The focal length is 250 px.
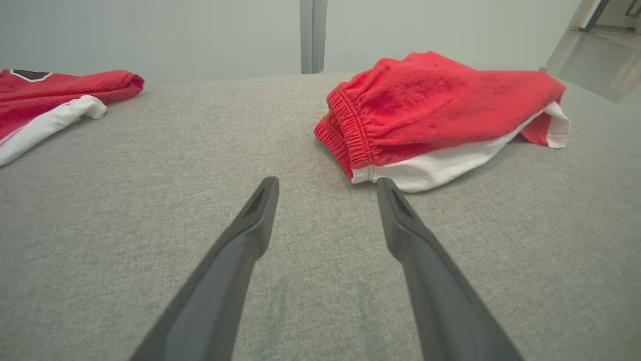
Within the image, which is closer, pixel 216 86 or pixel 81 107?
pixel 81 107

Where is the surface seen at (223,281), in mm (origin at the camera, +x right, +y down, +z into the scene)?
(-25, 28, 63)

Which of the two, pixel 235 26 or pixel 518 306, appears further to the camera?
pixel 235 26

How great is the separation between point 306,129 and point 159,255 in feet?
0.55

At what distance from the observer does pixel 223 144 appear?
0.758 feet

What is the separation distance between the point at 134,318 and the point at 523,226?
10.35 inches

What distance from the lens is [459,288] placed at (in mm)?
63

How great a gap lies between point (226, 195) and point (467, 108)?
0.633 ft

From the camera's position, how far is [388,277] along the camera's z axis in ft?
0.49

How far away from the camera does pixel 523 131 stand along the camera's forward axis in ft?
0.82

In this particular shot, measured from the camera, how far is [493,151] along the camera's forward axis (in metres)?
0.20

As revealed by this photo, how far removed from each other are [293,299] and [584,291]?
0.19 metres

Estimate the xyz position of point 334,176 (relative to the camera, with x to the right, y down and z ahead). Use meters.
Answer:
(0.011, 0.003, 0.206)

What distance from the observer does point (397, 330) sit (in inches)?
5.21

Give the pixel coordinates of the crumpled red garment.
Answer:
(441, 110)

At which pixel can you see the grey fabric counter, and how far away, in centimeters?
(150, 201), 18.0 centimeters

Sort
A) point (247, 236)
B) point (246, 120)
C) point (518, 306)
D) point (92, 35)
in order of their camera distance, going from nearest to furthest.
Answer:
point (247, 236), point (518, 306), point (246, 120), point (92, 35)

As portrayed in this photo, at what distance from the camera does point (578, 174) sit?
23.0 cm

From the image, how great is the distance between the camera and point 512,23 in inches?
31.93
